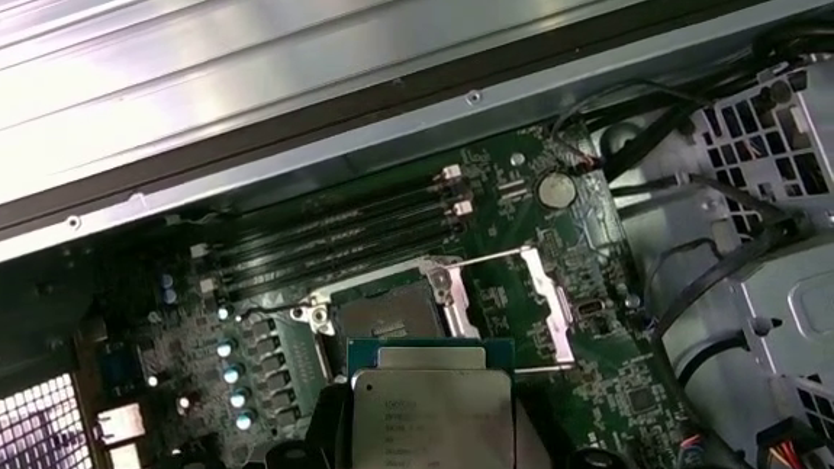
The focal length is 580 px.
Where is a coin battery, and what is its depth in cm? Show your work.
Pixel: (556, 192)
Edges: (534, 190), (576, 190)
Span in pixels = 576 − 534 = 42 px
Real span ≈ 2.3 cm
Depth = focal length × real span ÷ span in pixels = 580 × 2.3 ÷ 42 = 31.8 cm
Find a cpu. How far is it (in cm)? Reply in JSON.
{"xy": [427, 445], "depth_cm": 14.3}
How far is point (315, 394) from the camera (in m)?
0.322
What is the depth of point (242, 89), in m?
0.369
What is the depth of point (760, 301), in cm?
23.7
